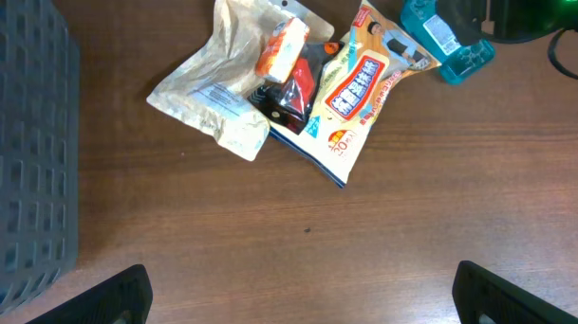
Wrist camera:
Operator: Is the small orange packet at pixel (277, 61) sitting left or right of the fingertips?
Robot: Left
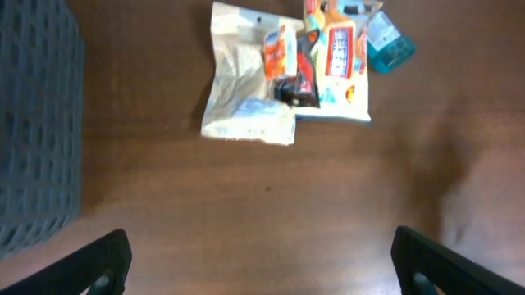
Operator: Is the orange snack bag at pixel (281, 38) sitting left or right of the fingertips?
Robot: Right
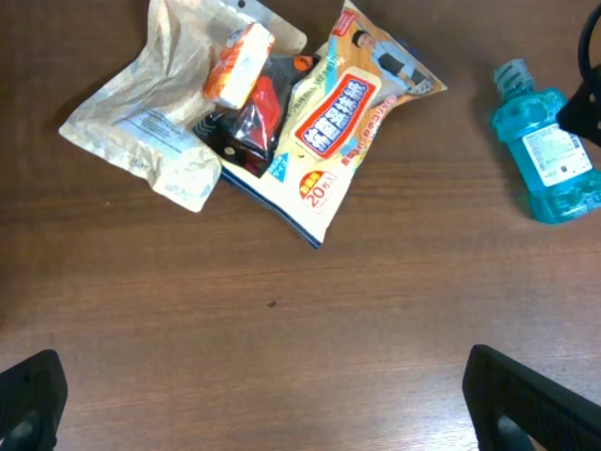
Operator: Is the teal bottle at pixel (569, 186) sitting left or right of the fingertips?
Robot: Right
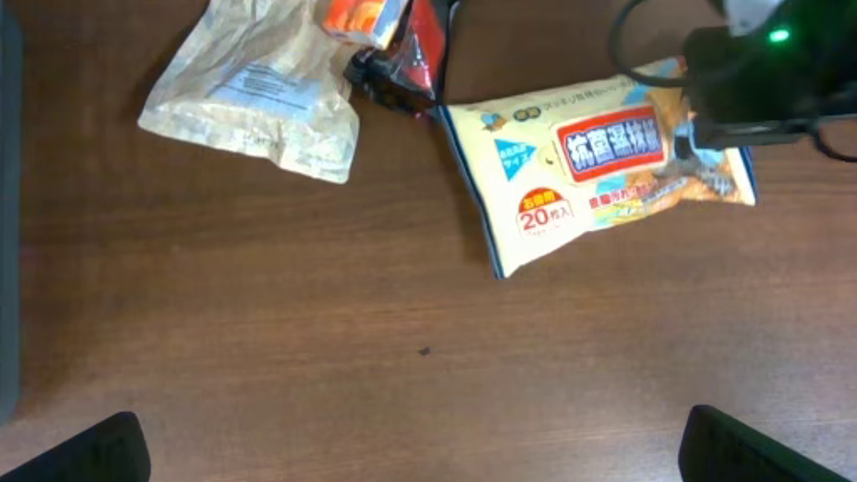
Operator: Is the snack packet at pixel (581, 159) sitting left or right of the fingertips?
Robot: Right
